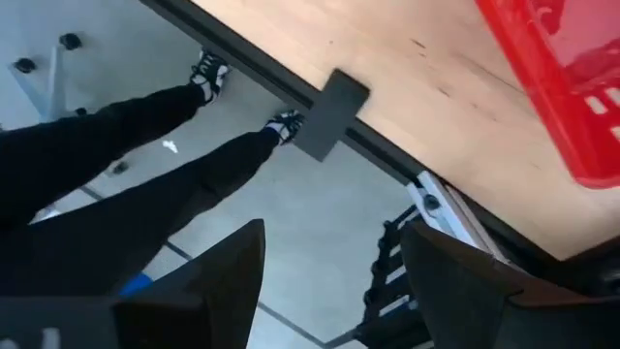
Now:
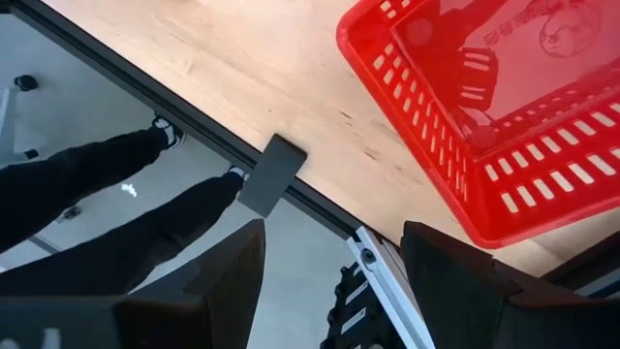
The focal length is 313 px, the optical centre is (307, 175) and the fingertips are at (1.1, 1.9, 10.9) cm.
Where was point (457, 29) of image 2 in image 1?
out of view
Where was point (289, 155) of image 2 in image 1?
[350, 93]
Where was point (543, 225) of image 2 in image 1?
out of view
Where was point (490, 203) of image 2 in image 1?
[596, 138]
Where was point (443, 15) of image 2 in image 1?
out of view
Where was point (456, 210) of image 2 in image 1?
[561, 143]
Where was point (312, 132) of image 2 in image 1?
[378, 65]
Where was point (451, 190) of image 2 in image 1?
[559, 120]
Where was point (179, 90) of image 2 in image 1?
[234, 24]
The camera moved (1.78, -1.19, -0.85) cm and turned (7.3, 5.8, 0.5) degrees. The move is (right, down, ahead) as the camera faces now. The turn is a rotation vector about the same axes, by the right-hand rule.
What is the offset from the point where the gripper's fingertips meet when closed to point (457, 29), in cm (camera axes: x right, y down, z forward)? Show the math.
Same point in image 1: out of view, so can't triangulate
Depth: about 14.8 cm
Right of the camera = (x - centre x) * depth / focal length = (457 - 307) * 14.8 / 313 = 7.1 cm
Down from the camera = (y - centre y) * depth / focal length = (29 - 175) * 14.8 / 313 = -6.9 cm
Offset = (right, down, depth) - fingertips = (7.1, -6.9, 14.8) - (1.1, 1.9, 10.9) = (6.0, -8.8, 3.9) cm
Is that point where the fingertips would close? no
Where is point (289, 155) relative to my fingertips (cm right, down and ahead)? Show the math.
Same point in image 1: (350, 93)
Lens distortion: small
Without the rotation = (350, 93) rotated by (-7.3, -5.8, -0.5) degrees = (317, 135)
Disparity in x = 317 - 289 = 28 px
Pixels from centre = 317 - 307 = 10 px
Depth = (focal length * move right - pixels from centre * move ahead) / disparity = (313 * 1.78 - 10 * (-0.85)) / 28 = (557.14 - (-8.5)) / 28 = 565.64 / 28 = 20.2 cm
Right of the camera = (x - centre x) * depth / focal length = (289 - 307) * 20.2 / 313 = -1.2 cm
Down from the camera = (y - centre y) * depth / focal length = (155 - 175) * 20.2 / 313 = -1.3 cm
Offset = (right, down, depth) - fingertips = (-1.2, -1.3, 20.2) - (1.1, 1.9, 10.9) = (-2.3, -3.2, 9.3) cm
Is that point where the fingertips would close? no
